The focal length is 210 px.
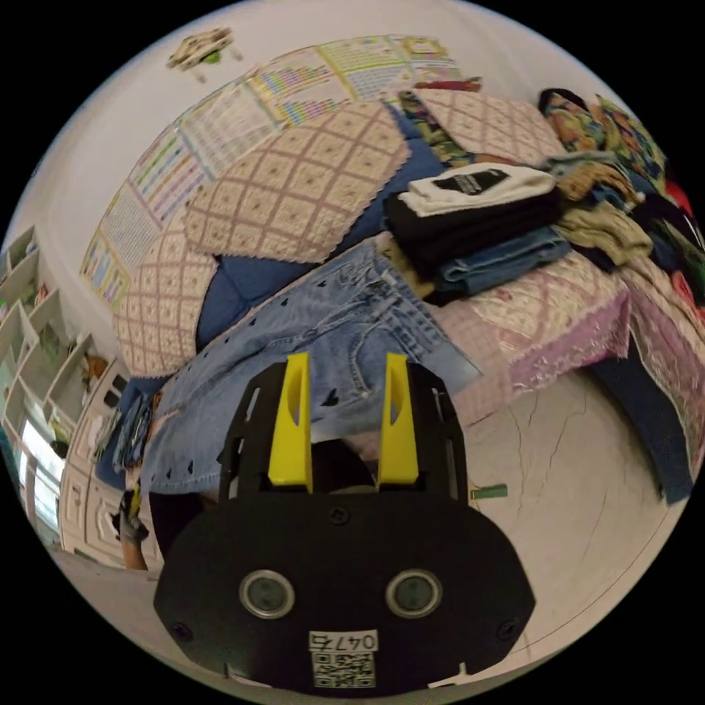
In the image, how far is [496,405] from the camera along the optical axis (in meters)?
0.42

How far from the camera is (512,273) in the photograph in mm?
377

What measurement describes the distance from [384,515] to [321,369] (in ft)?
1.50

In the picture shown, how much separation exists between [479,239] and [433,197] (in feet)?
0.53

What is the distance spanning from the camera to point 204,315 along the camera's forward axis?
1028mm

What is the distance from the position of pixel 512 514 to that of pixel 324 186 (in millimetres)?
1723

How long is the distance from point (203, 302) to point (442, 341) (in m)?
1.26

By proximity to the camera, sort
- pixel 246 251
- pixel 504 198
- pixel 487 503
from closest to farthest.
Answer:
pixel 504 198 < pixel 487 503 < pixel 246 251

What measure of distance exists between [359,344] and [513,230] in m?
0.46

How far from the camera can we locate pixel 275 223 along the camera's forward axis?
84.7 cm

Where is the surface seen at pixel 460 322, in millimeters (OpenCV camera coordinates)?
(234, -78, 422)

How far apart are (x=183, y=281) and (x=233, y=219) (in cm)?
48.7

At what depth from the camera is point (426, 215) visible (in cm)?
38.4

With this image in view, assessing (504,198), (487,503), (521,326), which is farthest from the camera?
(487,503)

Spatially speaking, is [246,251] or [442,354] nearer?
[442,354]

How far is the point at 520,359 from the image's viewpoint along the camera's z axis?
411 mm

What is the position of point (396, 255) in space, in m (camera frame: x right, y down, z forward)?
(0.132, -0.327, 0.611)

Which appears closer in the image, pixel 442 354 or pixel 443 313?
pixel 442 354

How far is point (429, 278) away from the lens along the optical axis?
0.47 meters

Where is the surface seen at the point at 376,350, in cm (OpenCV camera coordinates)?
(4.5, -1.4, 44.5)

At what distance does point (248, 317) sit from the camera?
1.08 metres

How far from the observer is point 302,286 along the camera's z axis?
87.4 centimetres

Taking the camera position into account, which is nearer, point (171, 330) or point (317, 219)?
point (317, 219)
